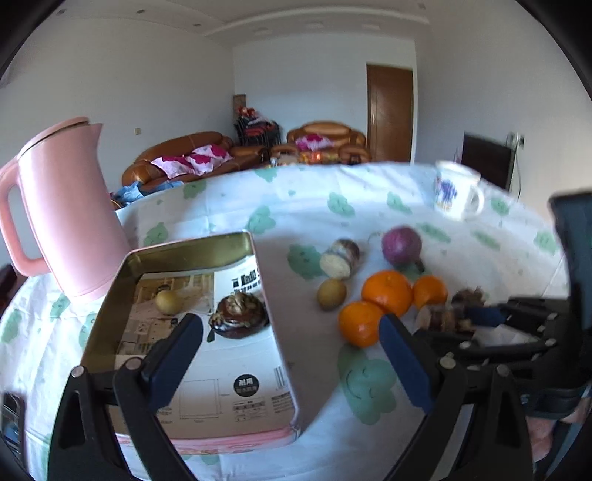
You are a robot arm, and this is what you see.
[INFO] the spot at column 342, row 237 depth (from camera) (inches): 12
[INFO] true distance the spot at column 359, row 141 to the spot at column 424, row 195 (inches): 137
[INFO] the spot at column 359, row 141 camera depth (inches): 130
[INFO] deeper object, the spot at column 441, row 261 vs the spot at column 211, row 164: spot at column 211, row 164
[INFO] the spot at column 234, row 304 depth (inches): 7
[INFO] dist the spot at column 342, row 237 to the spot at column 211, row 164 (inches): 101
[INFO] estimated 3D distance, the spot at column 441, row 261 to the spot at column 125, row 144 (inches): 117
